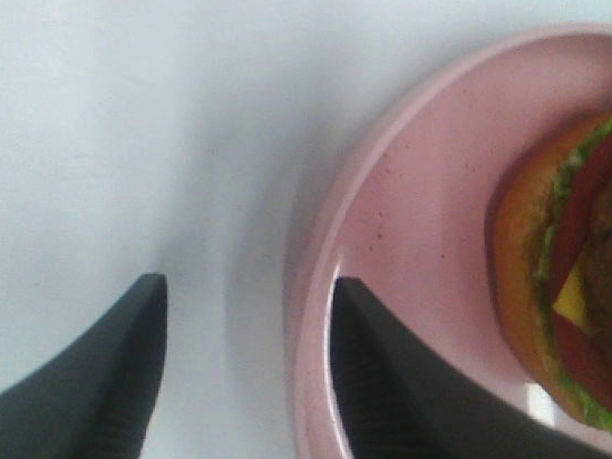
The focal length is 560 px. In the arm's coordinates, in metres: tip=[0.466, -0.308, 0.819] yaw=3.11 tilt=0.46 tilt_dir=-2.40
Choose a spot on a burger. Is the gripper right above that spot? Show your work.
Burger: pixel (553, 214)
Spot straight below the gripper: (205, 290)
Error right in the image ~ 0.098 m
Error up in the image ~ 0.025 m
Image right, in the arm's axes = (cos(yaw), sin(yaw)) = (cos(3.11), sin(3.11)) = (-1.000, 0.032)
Image up, in the arm's axes = (-sin(yaw), cos(yaw)) = (-0.032, -1.000)
Move = error right * image right + error up * image up = 0.098 * (-1.000, 0.032) + 0.025 * (-0.032, -1.000) = (-0.099, -0.022) m
Target = tip + move = (0.466, -0.308) + (-0.099, -0.022) = (0.367, -0.330) m
Length of the move = sqrt((-0.099)**2 + (-0.022)**2) = 0.101 m
Lined up (within 0.02 m)? 0.101 >= 0.02, so no
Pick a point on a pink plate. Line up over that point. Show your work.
Pink plate: pixel (400, 225)
Spot straight below the gripper: (205, 290)
Error right in the image ~ 0.059 m
Error up in the image ~ 0.020 m
Image right, in the arm's axes = (cos(yaw), sin(yaw)) = (cos(3.11), sin(3.11)) = (-1.000, 0.032)
Image up, in the arm's axes = (-sin(yaw), cos(yaw)) = (-0.032, -1.000)
Move = error right * image right + error up * image up = 0.059 * (-1.000, 0.032) + 0.020 * (-0.032, -1.000) = (-0.060, -0.018) m
Target = tip + move = (0.466, -0.308) + (-0.060, -0.018) = (0.406, -0.326) m
Length of the move = sqrt((-0.060)**2 + (-0.018)**2) = 0.063 m
Lined up to begin with (within 0.02 m)? 0.063 >= 0.02, so no
